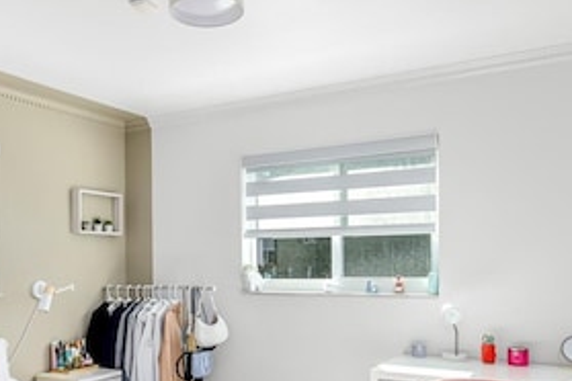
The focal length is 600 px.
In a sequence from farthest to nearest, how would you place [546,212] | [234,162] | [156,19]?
[234,162]
[546,212]
[156,19]

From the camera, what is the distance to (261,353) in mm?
4277

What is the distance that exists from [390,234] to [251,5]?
1804 millimetres

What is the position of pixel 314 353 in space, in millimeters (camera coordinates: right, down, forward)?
(195, 1154, 4104)

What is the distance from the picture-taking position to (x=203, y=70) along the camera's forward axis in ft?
12.4

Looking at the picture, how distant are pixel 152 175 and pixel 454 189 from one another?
2.38m

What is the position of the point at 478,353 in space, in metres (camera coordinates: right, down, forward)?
(1.16, 1.01, 3.65)

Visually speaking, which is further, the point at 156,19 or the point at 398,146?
the point at 398,146

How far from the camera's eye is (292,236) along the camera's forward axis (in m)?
4.30

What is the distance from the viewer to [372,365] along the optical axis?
12.8 feet

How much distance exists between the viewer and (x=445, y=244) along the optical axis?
12.4 ft

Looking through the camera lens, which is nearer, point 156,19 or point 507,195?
point 156,19

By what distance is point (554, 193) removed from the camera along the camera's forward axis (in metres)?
3.58

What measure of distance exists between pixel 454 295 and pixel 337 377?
963 millimetres

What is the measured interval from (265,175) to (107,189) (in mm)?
1325

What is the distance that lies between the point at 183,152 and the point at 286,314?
154 cm

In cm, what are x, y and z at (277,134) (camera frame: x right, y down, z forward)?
(-8, -39, 442)

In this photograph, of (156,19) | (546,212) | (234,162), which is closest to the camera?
(156,19)

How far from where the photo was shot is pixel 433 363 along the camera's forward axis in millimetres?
3513

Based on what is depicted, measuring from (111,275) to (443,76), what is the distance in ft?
9.38

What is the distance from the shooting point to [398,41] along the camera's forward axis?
3445mm

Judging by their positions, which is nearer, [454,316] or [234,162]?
[454,316]

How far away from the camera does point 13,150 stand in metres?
3.95
